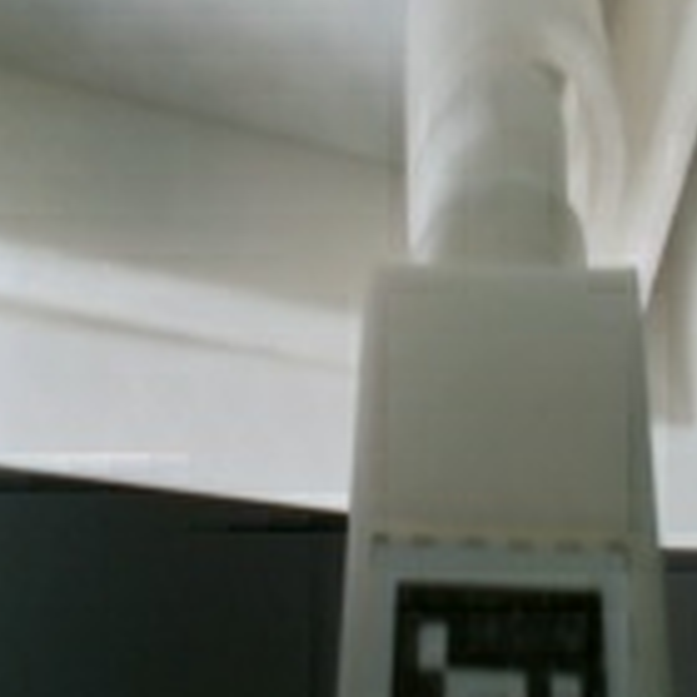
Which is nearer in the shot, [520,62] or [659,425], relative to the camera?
[520,62]

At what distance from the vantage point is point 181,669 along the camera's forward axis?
8.42 inches

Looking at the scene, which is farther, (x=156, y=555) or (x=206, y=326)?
(x=156, y=555)

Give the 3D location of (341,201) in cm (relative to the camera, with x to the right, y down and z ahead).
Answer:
(-0.1, -1.4, 13.8)

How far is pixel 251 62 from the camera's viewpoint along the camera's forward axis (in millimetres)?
140

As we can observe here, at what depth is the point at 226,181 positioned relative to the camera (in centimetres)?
13.7

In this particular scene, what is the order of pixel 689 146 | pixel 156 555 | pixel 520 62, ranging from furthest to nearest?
pixel 156 555
pixel 689 146
pixel 520 62

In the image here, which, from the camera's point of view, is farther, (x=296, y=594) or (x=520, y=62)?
(x=296, y=594)

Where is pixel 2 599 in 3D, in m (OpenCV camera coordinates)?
(-0.084, 0.035, 0.203)

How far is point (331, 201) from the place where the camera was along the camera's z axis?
0.452ft

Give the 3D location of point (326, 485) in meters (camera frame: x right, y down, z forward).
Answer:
(-0.004, 0.014, 0.143)

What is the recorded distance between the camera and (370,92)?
5.57 inches

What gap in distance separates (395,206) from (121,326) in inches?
1.85

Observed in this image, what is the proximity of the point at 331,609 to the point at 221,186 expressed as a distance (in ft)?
0.284

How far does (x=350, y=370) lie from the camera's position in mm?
134

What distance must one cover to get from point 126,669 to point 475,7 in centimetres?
15.5

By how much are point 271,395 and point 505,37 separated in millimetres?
58

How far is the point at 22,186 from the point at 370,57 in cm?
5.7

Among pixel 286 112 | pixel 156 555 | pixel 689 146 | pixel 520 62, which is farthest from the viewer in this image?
pixel 156 555

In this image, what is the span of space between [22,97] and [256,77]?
0.124 feet

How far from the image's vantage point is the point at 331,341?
13.1cm

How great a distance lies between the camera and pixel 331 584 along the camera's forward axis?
199 millimetres

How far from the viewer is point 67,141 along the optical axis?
0.447 ft
